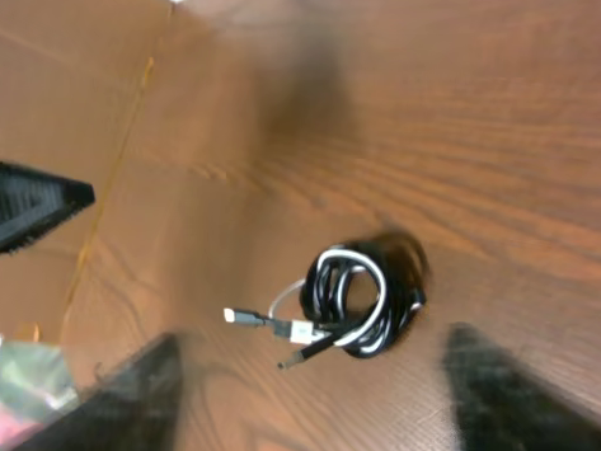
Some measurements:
Of the point at (468, 122) and the point at (530, 221), which sits deeper in the scene? Use a full sentence.
Checking the point at (468, 122) against the point at (530, 221), the farther from the camera turns out to be the point at (468, 122).
Under 20cm from the camera, the point at (311, 197)? Write 1 for yes and 0 for no.
0
From the camera's viewpoint, is the point at (583, 19) closer in than the point at (36, 98)? Write 1 for yes and 0 for no.
1
Depth ordering question: the point at (554, 248) in front of the point at (3, 278) relative to the camera? Write 1 for yes and 0 for no.
1
What distance is there between the point at (311, 197) and the point at (530, 221), in centimeters? Use a full sentence.
The real-world distance between the point at (311, 197) and the point at (530, 221) is approximately 19.8cm.
Please compute the straight-line distance between the point at (36, 98) and the point at (583, 19). Answer in centimeters. Use a full sentence.
The point at (36, 98) and the point at (583, 19) sit about 89.3cm from each other.
